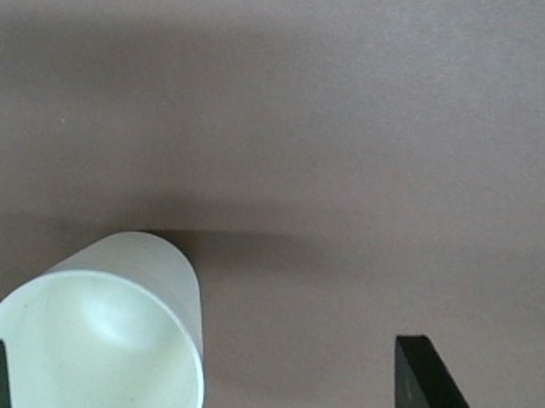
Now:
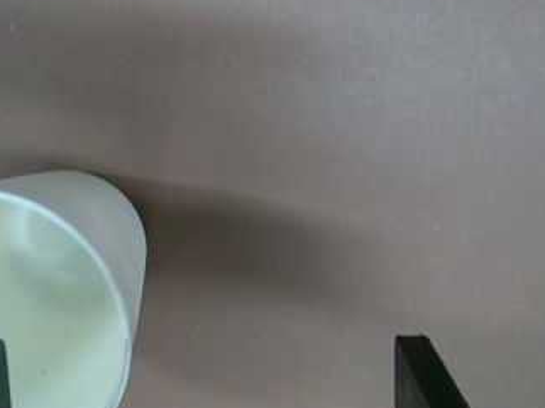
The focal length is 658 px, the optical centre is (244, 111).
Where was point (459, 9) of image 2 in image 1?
[427, 58]
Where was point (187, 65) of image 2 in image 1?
[211, 135]
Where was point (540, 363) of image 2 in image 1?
[539, 339]
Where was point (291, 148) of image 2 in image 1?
[306, 190]
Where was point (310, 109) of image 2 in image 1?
[317, 157]
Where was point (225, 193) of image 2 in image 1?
[257, 235]
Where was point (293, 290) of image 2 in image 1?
[324, 306]
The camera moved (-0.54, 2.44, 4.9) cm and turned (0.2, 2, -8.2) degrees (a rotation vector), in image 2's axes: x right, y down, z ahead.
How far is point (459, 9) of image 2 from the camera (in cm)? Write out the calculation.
In image 1: (427, 58)
Lens distortion: small
Without the rotation = (427, 58) rotated by (-0.2, -2, 8.2) degrees = (408, 86)
Parallax in y = 86 − 9 = 77 px
Pixels from centre = 86 − 111 = -25 px
Depth = (focal length × move down − pixels from centre × move ahead) ÷ parallax = (658 × 2.44 − (-25) × 4.9) ÷ 77 = (1605.52 − (-122.5)) ÷ 77 = 1728.02 ÷ 77 = 22.4 cm
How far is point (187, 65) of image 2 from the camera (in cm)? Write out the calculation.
In image 1: (211, 135)
Lens distortion: small
Without the rotation = (211, 135) rotated by (-0.2, -2, 8.2) degrees = (185, 131)
Parallax in y = 131 − 65 = 66 px
Pixels from centre = 131 − 111 = 20 px
Depth = (focal length × move down − pixels from centre × move ahead) ÷ parallax = (658 × 2.44 − 20 × 4.9) ÷ 66 = (1605.52 − 98) ÷ 66 = 1507.52 ÷ 66 = 22.8 cm
